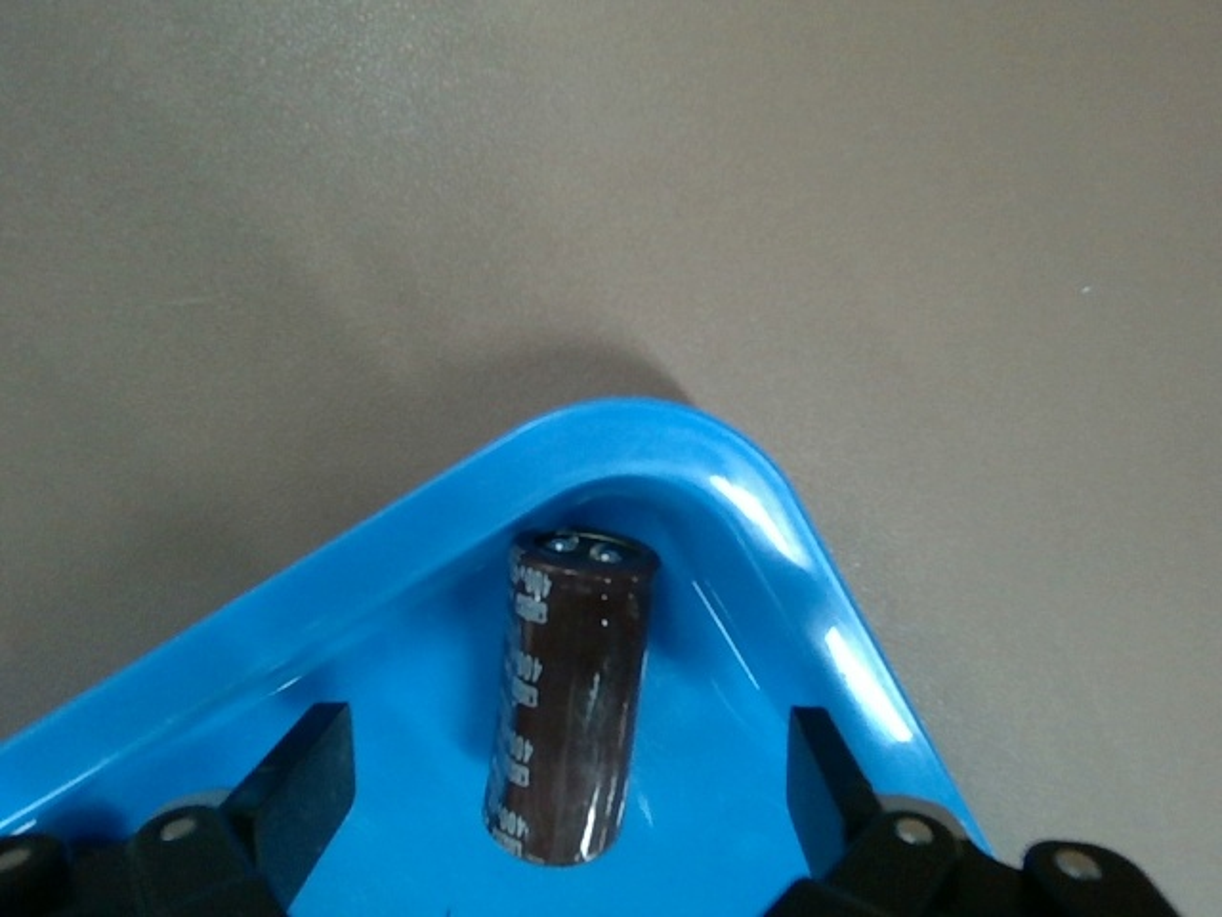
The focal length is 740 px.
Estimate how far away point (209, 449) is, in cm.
15.0
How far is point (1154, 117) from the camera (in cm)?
15.7
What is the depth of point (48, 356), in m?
0.143
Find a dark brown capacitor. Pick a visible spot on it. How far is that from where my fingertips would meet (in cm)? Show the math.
Where the fingertips would meet: pixel (570, 746), depth: about 16.4 cm
Dark brown capacitor: pixel (575, 705), depth: about 13.4 cm
Forward = object depth - fingertip depth = 13.4 - 16.4 = -3.0 cm
Right of the fingertips: about 0.3 cm
Down from the fingertips: about -1.9 cm
Total distance = sqrt(forward^2 + right^2 + down^2) = sqrt((-3.0)^2 + 0.3^2 + (-1.9)^2) = 3.6 cm
